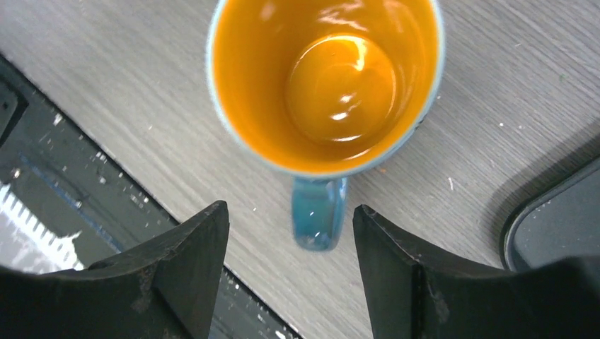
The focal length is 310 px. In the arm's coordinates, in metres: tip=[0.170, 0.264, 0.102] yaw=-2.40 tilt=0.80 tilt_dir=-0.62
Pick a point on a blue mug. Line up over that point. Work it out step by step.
Blue mug: pixel (353, 114)
Spot straight below the gripper: (317, 185)
Error right in the image ≈ 0.028 m
Error up in the image ≈ 0.051 m
Image right, in the arm's axes = (cos(yaw), sin(yaw)) = (cos(-2.40), sin(-2.40)) = (-0.737, -0.675)
Image up, in the arm's axes = (-sin(yaw), cos(yaw)) = (0.675, -0.737)
Move = error right * image right + error up * image up = 0.028 * (-0.737, -0.675) + 0.051 * (0.675, -0.737) = (0.014, -0.056) m
New position = tip + move = (0.170, 0.264) + (0.014, -0.056) = (0.184, 0.208) m
Distance to move = sqrt(0.014^2 + (-0.056)^2) = 0.058 m
Lined up before the move (within 0.02 m)? 0.058 >= 0.02, so no
